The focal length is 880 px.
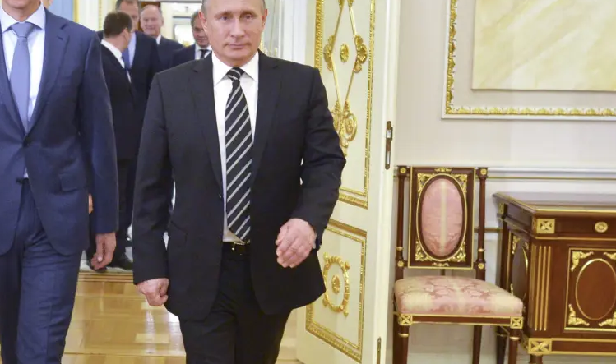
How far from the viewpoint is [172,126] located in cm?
232

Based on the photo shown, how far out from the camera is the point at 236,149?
232 cm

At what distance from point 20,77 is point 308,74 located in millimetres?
881

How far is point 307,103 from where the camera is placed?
7.81 ft

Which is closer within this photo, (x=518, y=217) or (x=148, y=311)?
(x=518, y=217)

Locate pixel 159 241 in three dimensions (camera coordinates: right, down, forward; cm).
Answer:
(-40, 16, 233)

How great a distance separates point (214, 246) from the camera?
2.31 m

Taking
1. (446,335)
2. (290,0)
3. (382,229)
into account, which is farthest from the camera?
(290,0)

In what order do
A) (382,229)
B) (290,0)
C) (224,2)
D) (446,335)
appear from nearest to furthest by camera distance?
(224,2)
(382,229)
(446,335)
(290,0)

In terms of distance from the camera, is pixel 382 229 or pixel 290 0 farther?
pixel 290 0

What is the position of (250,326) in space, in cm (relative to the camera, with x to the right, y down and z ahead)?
(-16, 39, 243)

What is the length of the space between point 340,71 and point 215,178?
1736 millimetres

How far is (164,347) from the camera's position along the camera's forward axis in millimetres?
4395

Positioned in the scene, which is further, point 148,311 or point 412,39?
point 148,311

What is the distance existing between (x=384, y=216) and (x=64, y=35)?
1610 mm

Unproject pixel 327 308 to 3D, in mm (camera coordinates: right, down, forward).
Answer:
(88, 579, 4105)

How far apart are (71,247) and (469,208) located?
2123 millimetres

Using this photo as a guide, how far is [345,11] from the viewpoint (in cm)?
386

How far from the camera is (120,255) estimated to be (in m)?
5.78

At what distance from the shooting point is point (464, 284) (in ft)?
13.0

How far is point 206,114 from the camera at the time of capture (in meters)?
2.31

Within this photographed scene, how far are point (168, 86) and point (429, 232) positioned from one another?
6.89 feet

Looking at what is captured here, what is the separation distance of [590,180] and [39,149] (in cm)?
275
